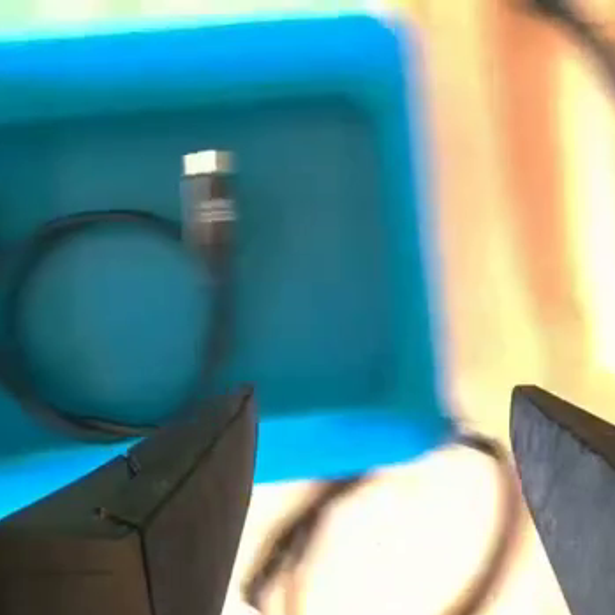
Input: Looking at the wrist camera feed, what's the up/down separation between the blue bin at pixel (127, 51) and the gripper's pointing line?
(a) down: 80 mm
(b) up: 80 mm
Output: b
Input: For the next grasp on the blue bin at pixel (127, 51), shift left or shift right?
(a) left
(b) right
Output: a
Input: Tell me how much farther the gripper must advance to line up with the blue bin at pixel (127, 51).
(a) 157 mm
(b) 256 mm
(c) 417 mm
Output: a
